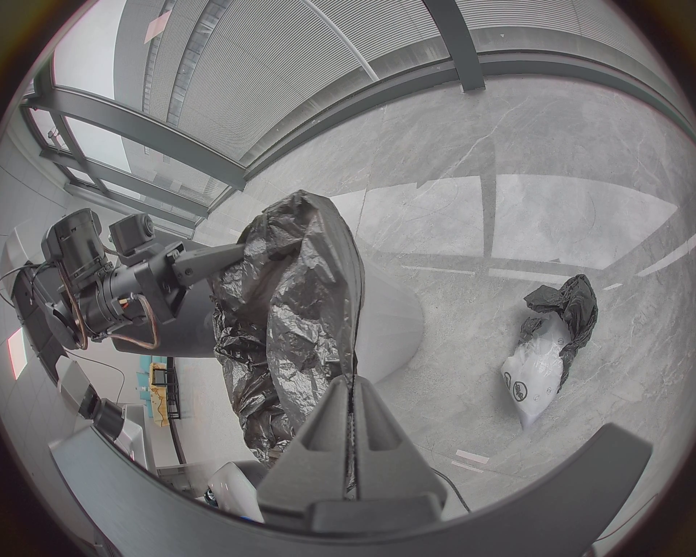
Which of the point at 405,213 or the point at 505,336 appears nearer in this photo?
the point at 505,336

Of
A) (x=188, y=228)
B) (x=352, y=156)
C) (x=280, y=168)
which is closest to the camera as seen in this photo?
(x=352, y=156)

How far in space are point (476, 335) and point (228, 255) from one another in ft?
1.135

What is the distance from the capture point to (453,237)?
0.308 meters

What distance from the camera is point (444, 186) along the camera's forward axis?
335 mm

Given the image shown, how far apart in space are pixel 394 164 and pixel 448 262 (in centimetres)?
29.4

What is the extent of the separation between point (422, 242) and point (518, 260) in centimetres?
17.4

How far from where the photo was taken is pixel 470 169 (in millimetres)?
305

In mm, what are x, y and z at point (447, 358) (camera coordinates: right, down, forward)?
(164, 130, 271)

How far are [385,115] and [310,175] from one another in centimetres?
34.5

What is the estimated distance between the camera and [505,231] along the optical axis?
9.89 inches

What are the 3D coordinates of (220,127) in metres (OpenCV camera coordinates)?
(-0.745, -0.888, 0.782)

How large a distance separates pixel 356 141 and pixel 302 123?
0.432 meters

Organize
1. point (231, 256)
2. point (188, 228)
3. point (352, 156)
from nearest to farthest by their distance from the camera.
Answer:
point (231, 256), point (352, 156), point (188, 228)

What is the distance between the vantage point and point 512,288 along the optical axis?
0.761 ft

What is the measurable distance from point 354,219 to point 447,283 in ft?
0.907

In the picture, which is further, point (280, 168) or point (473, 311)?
point (280, 168)

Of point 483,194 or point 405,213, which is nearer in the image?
point 483,194

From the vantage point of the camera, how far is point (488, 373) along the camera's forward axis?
8.89 inches

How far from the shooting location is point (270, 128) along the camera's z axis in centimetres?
80.1

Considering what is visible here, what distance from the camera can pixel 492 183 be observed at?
0.274 m

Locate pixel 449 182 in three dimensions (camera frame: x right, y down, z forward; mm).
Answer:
(209, -195, 329)

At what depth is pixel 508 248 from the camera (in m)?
0.246
